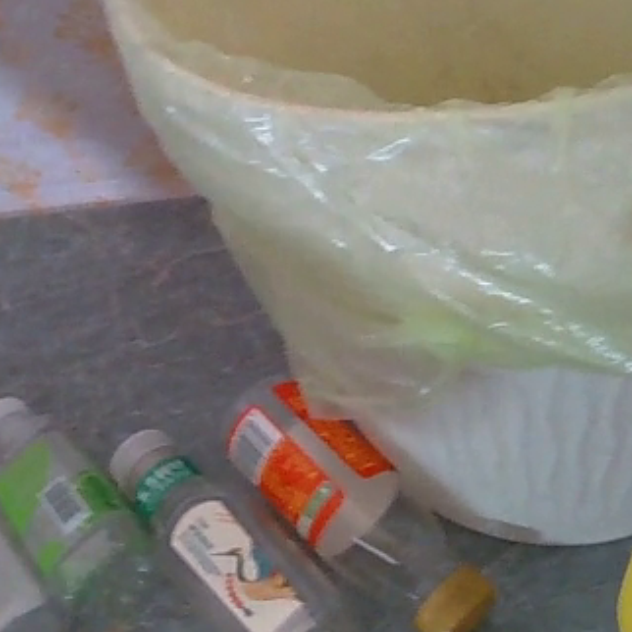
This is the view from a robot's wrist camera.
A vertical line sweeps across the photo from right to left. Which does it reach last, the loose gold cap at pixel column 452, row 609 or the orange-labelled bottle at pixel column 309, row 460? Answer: the orange-labelled bottle
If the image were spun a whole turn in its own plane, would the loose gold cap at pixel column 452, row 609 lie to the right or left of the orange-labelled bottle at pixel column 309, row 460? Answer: right
